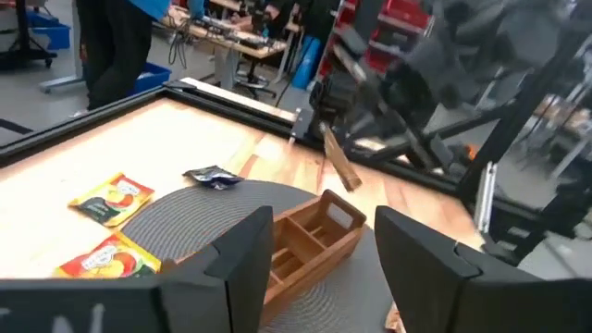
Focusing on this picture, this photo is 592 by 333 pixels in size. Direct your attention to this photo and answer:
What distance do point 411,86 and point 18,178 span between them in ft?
1.517

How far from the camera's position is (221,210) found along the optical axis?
0.413 meters

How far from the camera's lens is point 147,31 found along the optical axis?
1697mm

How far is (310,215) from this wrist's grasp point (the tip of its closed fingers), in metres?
0.307

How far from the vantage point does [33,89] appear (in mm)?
2186

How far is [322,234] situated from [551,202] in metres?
0.633

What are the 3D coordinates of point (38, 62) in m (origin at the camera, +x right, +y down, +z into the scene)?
(-2.252, -0.924, 2.567)

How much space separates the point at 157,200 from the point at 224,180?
9.7 centimetres

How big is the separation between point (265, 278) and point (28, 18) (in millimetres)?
3548

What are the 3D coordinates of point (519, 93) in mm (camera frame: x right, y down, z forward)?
(426, -145, 572)

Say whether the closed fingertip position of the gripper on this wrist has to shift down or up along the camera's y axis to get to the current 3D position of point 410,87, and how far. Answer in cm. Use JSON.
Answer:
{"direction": "up", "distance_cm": 10.5}

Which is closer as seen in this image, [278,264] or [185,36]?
[278,264]

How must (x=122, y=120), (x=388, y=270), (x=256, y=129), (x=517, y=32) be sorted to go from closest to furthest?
(x=388, y=270), (x=517, y=32), (x=122, y=120), (x=256, y=129)

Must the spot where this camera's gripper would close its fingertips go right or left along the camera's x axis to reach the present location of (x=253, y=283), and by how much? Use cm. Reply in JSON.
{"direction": "left", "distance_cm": 2.2}

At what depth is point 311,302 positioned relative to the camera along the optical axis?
0.330 m

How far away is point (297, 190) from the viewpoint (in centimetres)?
51.4

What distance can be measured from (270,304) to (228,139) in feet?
1.290

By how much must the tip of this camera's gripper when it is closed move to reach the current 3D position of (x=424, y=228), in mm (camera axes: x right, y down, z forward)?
(26, -2, -24)

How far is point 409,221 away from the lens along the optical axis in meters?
0.091

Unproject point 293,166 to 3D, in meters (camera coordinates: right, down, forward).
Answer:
(-0.009, -0.006, 0.585)

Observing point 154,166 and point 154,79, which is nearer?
point 154,166

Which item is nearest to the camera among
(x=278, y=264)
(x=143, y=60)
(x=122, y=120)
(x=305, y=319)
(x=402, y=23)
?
(x=305, y=319)

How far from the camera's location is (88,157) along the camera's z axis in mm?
421

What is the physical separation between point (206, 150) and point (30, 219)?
26.9 centimetres

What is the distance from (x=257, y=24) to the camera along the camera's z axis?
2325 mm

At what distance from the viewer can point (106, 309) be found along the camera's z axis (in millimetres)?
34

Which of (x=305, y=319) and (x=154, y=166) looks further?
(x=154, y=166)
